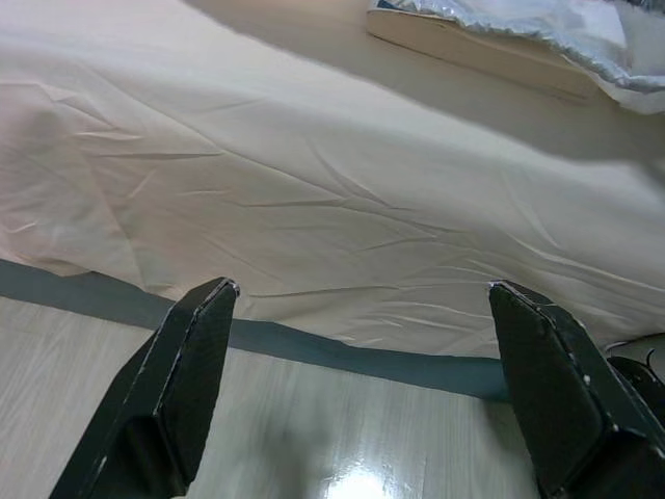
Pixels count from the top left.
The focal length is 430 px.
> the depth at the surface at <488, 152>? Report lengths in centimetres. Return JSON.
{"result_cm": 22.6}
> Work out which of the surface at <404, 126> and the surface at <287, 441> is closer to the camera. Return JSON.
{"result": "surface at <404, 126>"}
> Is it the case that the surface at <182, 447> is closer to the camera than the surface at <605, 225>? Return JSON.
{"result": true}
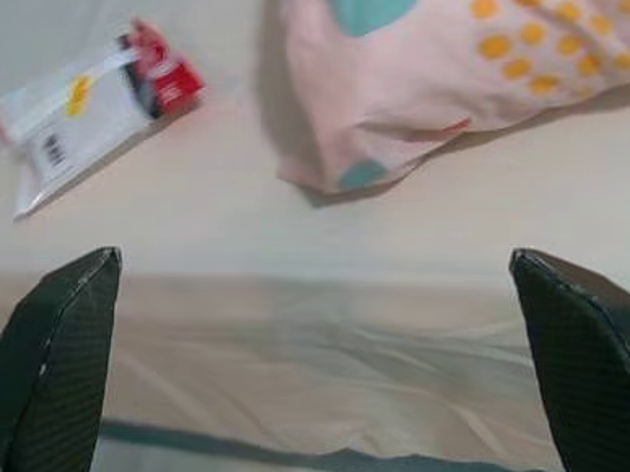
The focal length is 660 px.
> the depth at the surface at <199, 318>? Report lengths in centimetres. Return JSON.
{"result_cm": 42.8}
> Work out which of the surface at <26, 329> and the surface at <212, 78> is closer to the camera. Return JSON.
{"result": "surface at <26, 329>"}
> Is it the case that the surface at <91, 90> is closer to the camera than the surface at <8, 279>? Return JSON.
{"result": false}
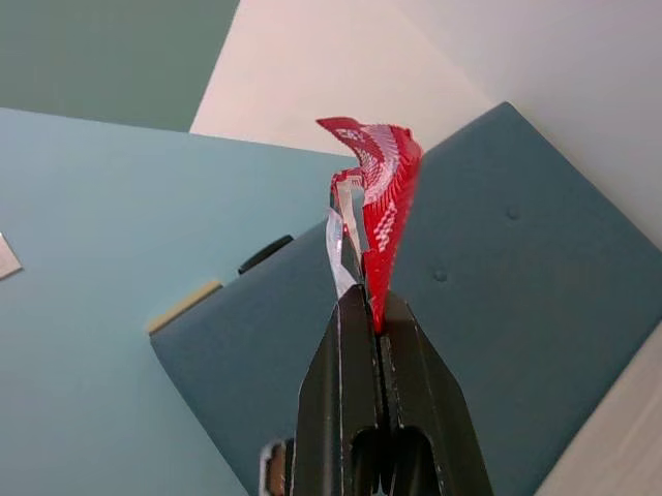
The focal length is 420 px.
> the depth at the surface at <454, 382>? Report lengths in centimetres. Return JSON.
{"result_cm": 7.5}
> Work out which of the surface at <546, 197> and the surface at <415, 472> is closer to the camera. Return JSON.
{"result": "surface at <415, 472>"}
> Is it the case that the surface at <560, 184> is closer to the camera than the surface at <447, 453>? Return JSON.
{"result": false}
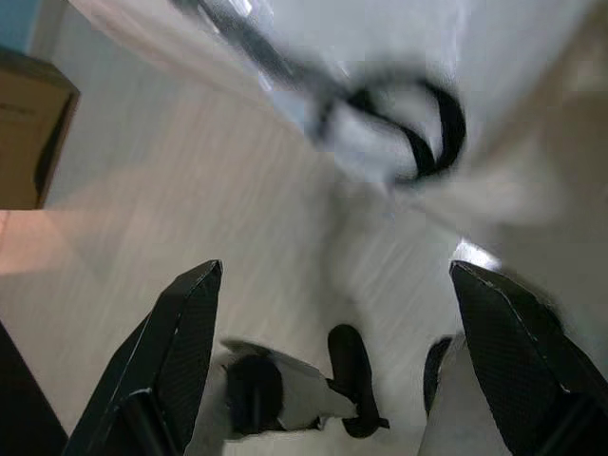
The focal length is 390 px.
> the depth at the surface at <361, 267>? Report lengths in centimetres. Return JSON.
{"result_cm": 64.7}
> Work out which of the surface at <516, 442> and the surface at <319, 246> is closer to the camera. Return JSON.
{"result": "surface at <516, 442>"}
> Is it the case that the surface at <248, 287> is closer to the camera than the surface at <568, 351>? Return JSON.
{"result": false}
